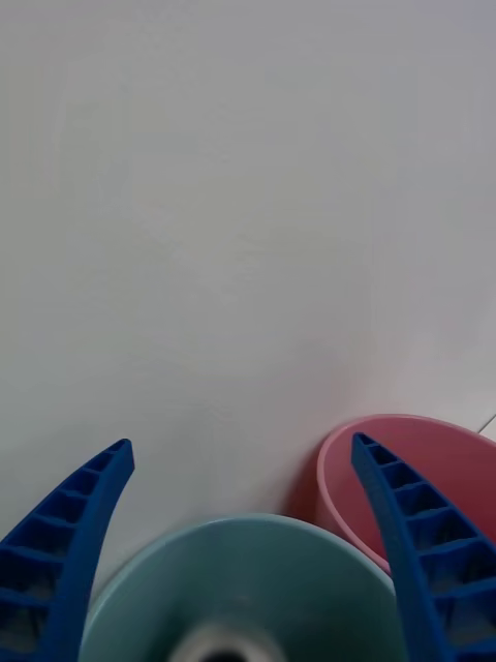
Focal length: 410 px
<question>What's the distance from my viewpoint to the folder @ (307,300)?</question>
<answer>I don't see any folder in this image.</answer>
<question>Find the distance between the spot at pixel (147,475) and the spot at pixel (316,336).</question>
<answer>roughly 139mm</answer>
<question>Estimate depth: the spot at pixel (273,535).</question>
<answer>roughly 250mm</answer>
